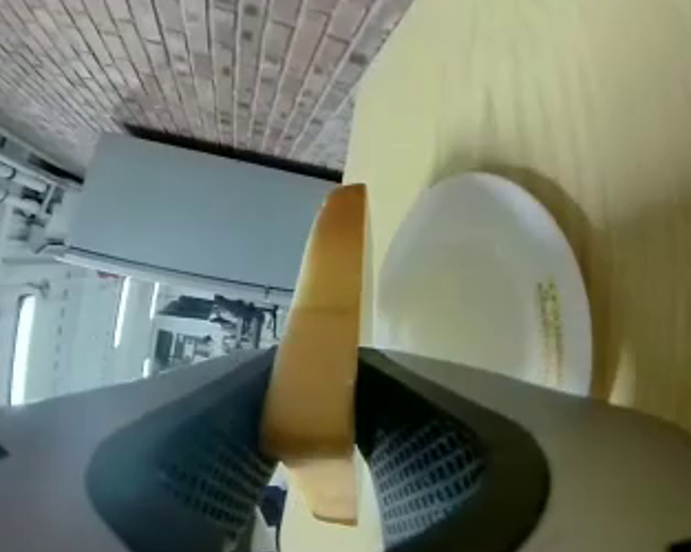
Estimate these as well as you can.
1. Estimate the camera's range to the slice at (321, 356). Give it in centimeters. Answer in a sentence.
The slice at (321, 356) lies at roughly 10.6 cm from the camera.
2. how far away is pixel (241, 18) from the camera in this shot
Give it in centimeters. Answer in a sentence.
The depth of pixel (241, 18) is 51.8 cm.
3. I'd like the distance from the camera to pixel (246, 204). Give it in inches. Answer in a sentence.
Looking through the camera, pixel (246, 204) is about 53.2 in away.
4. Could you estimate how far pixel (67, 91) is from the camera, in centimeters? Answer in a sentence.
Pixel (67, 91) is at a depth of 88.4 cm.
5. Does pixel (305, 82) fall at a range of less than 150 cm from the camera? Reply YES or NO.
YES
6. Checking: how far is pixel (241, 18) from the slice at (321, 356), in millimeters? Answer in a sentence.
distance from pixel (241, 18) to the slice at (321, 356) is roughly 703 mm
